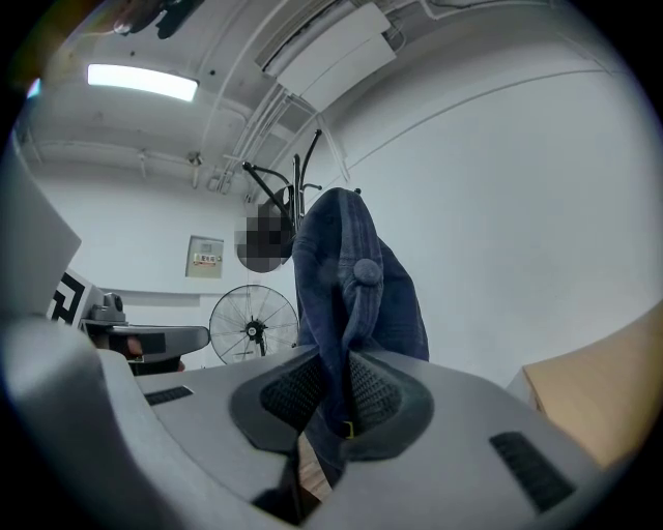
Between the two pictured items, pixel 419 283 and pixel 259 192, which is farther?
pixel 259 192

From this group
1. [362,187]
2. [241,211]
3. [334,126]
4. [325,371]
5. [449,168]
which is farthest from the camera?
[241,211]

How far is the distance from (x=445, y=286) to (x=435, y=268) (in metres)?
0.101

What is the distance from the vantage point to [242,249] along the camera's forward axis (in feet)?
1.314

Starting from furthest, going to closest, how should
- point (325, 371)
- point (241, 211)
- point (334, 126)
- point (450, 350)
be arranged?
point (241, 211), point (334, 126), point (450, 350), point (325, 371)

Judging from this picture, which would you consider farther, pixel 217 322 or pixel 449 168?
pixel 217 322

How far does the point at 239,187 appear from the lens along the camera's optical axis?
7.733 ft

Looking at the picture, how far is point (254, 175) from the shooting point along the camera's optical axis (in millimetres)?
343

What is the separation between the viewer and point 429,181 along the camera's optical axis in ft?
2.476

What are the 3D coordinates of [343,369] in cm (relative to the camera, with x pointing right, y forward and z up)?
(0.7, 8.8, -6.5)

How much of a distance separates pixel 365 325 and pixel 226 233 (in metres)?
2.800

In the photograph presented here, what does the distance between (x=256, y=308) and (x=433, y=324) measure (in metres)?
1.479

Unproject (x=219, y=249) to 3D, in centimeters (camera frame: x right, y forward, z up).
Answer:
(-174.3, 208.4, 24.3)

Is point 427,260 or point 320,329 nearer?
point 320,329

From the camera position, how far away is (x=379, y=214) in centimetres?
96.6

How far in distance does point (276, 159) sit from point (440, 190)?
2.258 metres

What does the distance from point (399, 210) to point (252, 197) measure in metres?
2.724

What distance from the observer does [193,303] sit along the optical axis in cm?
171.2

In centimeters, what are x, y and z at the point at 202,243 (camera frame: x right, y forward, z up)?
(-194.9, 193.2, 33.0)

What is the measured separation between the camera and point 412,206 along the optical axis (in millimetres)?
817

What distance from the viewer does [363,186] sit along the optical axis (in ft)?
3.560

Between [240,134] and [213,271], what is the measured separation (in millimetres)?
1992

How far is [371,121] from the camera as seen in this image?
108.4 cm
